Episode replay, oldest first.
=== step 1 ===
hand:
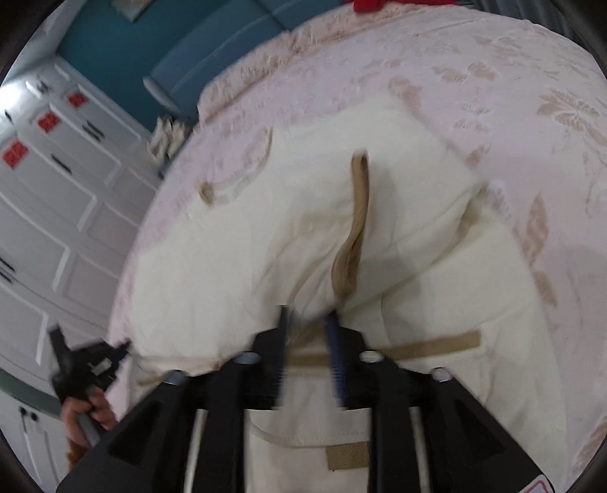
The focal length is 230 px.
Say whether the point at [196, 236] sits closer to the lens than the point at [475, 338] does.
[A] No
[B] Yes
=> [A] No
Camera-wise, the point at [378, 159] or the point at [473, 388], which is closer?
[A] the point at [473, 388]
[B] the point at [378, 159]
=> [A] the point at [473, 388]
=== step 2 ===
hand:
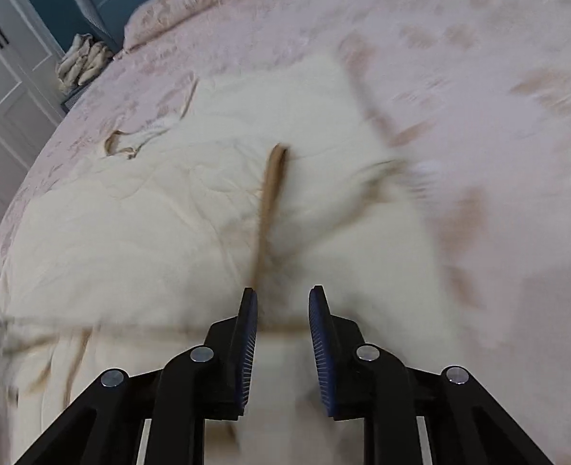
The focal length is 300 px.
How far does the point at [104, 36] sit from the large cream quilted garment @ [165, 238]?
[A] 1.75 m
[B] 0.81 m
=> [A] 1.75 m
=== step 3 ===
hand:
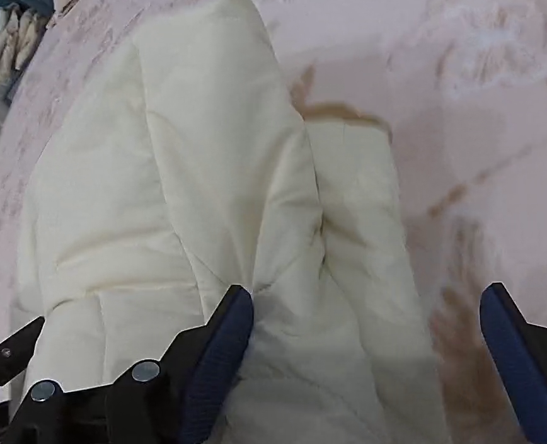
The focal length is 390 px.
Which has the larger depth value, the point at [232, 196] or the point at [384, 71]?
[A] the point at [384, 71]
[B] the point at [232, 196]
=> [A] the point at [384, 71]
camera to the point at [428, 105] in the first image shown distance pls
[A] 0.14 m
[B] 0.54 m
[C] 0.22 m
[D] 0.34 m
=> [C] 0.22 m
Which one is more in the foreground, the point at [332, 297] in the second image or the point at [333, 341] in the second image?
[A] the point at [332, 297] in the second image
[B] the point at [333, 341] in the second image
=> [B] the point at [333, 341] in the second image
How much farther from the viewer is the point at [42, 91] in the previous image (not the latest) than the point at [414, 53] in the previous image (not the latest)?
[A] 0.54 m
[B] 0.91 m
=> [B] 0.91 m
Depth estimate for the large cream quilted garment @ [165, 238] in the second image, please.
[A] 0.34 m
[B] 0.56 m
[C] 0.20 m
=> [C] 0.20 m
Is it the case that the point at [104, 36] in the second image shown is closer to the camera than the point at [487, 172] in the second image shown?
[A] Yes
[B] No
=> [B] No
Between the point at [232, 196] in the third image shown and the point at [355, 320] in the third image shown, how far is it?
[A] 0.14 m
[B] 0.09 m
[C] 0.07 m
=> [C] 0.07 m
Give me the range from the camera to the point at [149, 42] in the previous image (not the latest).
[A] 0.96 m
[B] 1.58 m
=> [A] 0.96 m
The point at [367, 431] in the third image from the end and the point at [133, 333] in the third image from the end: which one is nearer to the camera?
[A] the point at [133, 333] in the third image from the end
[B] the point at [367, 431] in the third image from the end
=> [B] the point at [367, 431] in the third image from the end
